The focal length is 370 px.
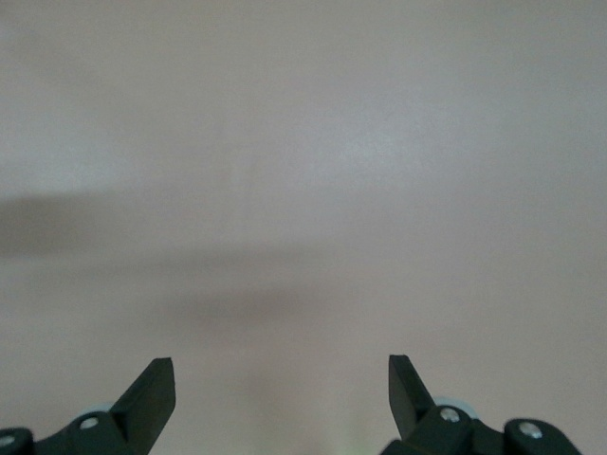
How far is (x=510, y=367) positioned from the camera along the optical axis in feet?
2.197

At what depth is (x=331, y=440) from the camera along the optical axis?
702 millimetres

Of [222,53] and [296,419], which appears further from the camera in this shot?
[296,419]

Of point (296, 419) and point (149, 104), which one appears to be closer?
point (149, 104)

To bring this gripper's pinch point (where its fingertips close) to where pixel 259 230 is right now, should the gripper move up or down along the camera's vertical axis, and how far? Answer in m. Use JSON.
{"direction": "up", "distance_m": 0.056}

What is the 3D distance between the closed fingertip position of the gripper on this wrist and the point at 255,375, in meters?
0.578

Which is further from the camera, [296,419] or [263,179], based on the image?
[296,419]

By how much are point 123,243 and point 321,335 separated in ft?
1.314

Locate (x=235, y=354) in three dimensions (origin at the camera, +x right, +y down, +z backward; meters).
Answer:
(-0.132, 0.235, -0.689)

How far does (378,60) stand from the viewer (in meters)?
0.616

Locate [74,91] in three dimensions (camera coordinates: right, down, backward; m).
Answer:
(-0.409, -0.244, -0.643)

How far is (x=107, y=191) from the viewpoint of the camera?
66.1 cm

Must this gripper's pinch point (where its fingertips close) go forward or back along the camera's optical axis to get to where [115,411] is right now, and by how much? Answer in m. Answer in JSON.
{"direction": "back", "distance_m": 0.049}

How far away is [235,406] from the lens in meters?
0.701

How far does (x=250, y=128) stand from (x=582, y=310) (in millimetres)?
674

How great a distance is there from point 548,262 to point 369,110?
0.414 metres

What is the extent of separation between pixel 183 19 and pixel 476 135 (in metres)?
0.538

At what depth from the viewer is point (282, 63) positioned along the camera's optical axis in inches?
24.54

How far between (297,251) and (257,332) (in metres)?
0.170

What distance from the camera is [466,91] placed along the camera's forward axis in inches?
24.27

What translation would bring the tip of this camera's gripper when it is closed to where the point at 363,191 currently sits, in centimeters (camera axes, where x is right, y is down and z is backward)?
(11.2, -12.5, -48.1)

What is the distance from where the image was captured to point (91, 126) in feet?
2.129

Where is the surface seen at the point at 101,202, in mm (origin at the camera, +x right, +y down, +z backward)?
(-371, -49, -664)

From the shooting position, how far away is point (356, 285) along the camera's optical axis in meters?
0.664

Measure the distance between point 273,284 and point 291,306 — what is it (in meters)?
0.052
